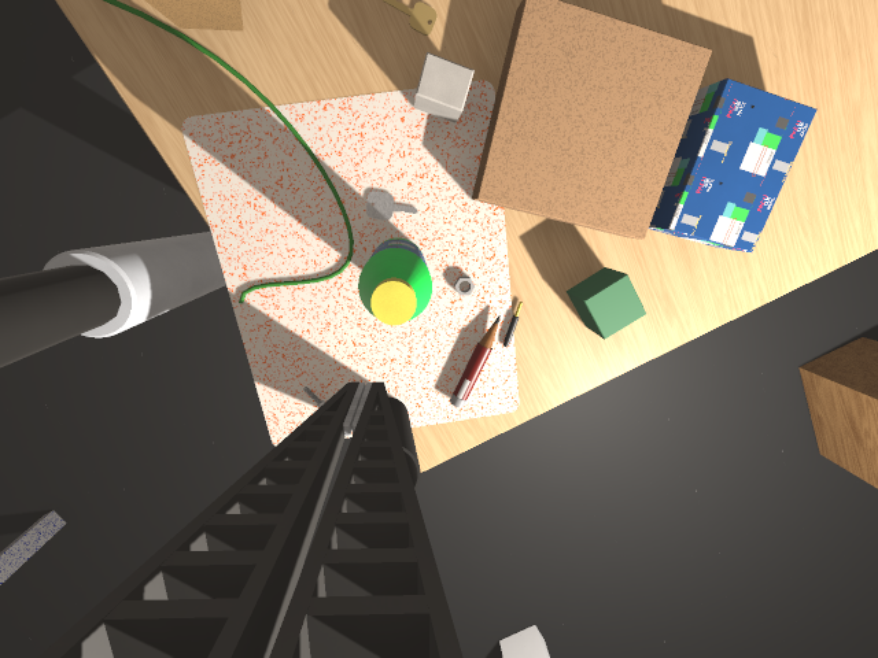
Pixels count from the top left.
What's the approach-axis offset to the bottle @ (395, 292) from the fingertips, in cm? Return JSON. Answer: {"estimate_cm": 11.6}
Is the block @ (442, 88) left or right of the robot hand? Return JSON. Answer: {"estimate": "right"}
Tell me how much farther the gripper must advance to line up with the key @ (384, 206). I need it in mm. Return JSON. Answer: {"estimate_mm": 293}
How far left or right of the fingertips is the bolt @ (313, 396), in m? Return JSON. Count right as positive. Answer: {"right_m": -0.108}
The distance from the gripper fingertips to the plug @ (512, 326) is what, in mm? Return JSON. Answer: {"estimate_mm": 327}
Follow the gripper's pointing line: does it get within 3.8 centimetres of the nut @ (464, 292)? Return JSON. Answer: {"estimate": false}
